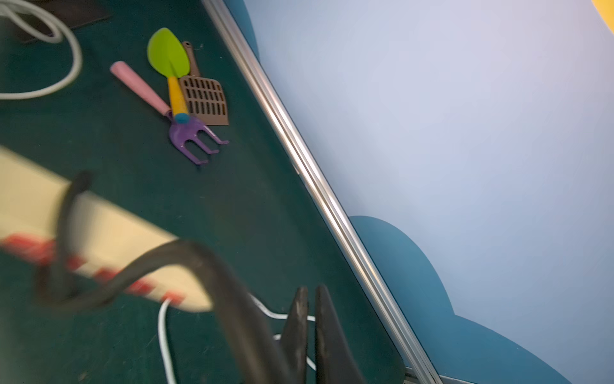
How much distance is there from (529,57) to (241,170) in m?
0.47

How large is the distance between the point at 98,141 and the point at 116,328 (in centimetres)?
25.2

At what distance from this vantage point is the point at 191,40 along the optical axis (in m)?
0.50

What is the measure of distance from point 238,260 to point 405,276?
1.152 ft

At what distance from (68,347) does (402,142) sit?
0.52 meters

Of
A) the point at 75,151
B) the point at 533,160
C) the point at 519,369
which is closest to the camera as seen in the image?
the point at 533,160

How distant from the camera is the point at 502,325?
368 mm

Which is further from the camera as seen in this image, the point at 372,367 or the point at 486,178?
the point at 372,367

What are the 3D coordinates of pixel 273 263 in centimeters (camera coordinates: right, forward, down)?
(-6.8, 43.0, 15.5)

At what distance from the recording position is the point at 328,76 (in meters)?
0.43

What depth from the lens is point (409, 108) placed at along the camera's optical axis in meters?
0.36

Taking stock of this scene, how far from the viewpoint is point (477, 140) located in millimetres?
310

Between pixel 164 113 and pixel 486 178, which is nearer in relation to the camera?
pixel 486 178

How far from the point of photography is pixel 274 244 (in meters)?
0.45

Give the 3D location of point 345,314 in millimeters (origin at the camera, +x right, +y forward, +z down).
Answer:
(86, 490, 286)

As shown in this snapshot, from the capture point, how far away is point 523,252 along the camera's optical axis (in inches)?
12.54

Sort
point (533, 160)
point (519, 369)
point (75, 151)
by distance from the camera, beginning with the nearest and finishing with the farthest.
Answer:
point (533, 160)
point (75, 151)
point (519, 369)

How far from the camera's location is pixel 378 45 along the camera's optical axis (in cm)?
35.2

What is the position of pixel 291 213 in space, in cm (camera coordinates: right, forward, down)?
(-3.8, 49.8, 7.2)

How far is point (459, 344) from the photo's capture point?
1.414 feet

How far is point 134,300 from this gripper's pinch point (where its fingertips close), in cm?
32.7

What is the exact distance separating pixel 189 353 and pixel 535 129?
54.1cm

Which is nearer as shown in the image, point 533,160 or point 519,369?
point 533,160

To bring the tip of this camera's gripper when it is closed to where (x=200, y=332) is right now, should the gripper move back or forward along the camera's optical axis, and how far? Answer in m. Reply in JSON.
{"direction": "forward", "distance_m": 0.229}

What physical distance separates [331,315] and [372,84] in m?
0.38

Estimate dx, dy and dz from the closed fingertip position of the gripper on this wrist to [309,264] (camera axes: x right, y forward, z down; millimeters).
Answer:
(3, 383, 124)

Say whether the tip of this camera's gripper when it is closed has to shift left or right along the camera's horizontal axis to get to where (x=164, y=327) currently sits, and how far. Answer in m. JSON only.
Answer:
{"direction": "left", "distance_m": 0.203}
